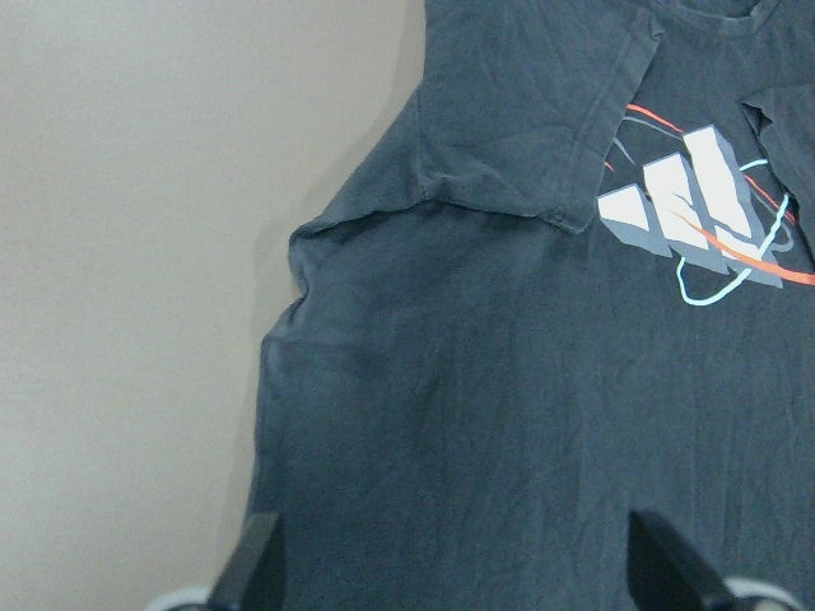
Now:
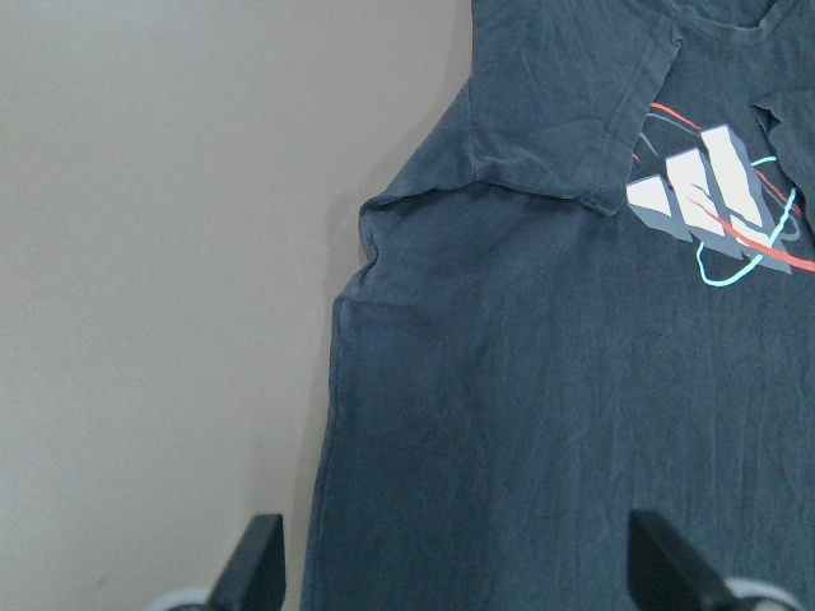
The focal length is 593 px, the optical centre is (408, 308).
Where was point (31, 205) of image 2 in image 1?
out of view
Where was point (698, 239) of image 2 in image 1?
[679, 255]
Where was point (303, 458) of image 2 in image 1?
[226, 519]
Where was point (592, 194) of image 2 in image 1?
[556, 211]
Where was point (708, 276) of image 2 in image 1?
[689, 295]
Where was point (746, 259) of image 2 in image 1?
[733, 273]
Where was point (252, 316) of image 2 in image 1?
[169, 362]
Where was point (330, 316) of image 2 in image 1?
[256, 359]
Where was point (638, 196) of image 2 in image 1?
[611, 209]
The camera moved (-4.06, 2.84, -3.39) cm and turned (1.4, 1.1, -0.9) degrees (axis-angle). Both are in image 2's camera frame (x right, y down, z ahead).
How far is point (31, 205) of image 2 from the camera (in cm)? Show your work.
Match in image 1: out of view, so can't triangulate
Depth ≈ 30.5 cm
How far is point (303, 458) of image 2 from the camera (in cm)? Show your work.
Match in image 1: (226, 519)
Lens distortion: small
With the camera's turn undone = (226, 519) rotated by (-1.4, -1.1, 0.9) degrees = (208, 534)
Shift in x = 208 − 303 = -95 px
Pixels from centre = 208 − 408 = -200 px
Depth = (focal length × move right − pixels from centre × move ahead) ÷ shift = (593 × (-4.06) − (-200) × (-3.39)) ÷ (-95) = (-2407.58 − 678) ÷ (-95) = -3085.58 ÷ (-95) = 32.5 cm
